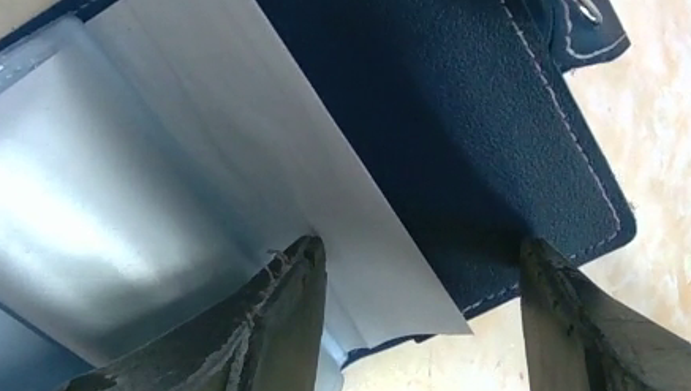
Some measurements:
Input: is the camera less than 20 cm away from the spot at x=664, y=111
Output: No.
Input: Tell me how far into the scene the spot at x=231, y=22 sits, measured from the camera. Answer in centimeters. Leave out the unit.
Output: 12.4
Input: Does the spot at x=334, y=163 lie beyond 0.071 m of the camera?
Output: Yes.
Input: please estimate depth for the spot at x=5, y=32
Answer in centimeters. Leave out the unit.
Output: 13.2
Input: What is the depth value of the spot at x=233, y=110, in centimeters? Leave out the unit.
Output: 13.4
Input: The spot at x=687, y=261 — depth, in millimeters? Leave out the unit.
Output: 296
